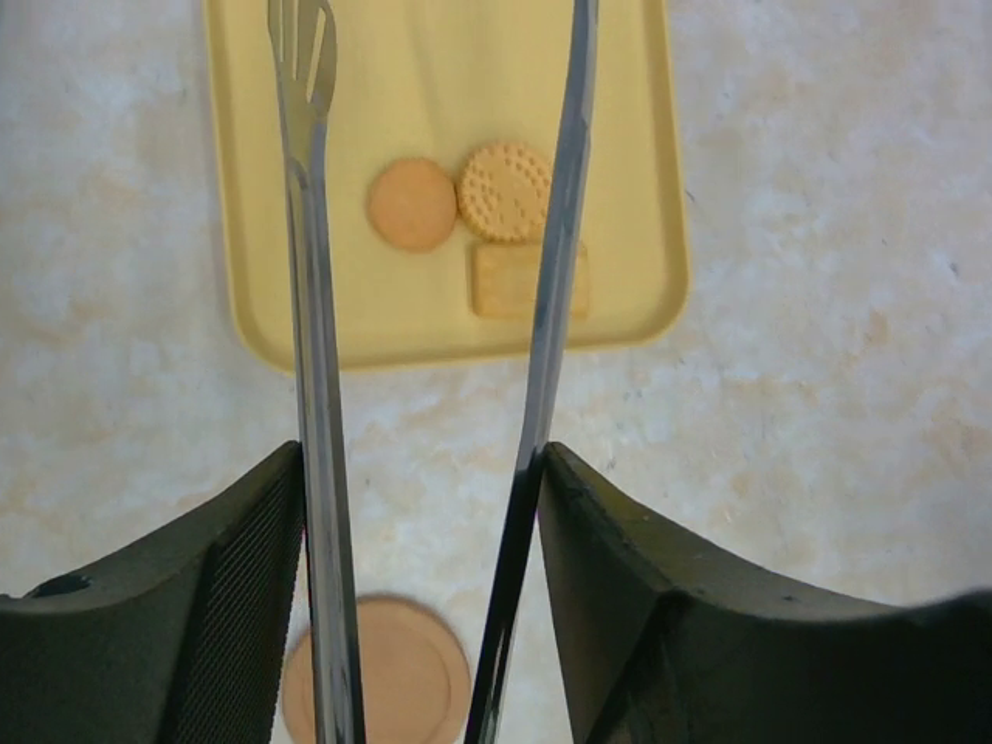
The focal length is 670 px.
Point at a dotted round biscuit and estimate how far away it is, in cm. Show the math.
Pixel: (504, 191)
Edges: (496, 242), (507, 141)
Apparent size = √((507 − 496)² + (242 − 141)²) = 102 px
True size ≈ 4.9 cm
Distance from the camera = focal length × true size ÷ apparent size = 670 × 4.9 ÷ 102 = 32.2 cm
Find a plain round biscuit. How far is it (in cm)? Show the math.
Pixel: (413, 202)
Edges: (411, 158), (411, 251)
Apparent size = 251 − 158 = 93 px
True size ≈ 4.4 cm
Distance from the camera = focal length × true size ÷ apparent size = 670 × 4.4 ÷ 93 = 31.7 cm
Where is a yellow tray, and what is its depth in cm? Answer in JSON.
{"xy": [451, 62], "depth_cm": 32.5}
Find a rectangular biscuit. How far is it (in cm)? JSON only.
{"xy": [507, 281], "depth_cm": 31.9}
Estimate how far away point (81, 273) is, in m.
0.31
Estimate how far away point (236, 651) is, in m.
0.09
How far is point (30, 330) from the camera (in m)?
0.30
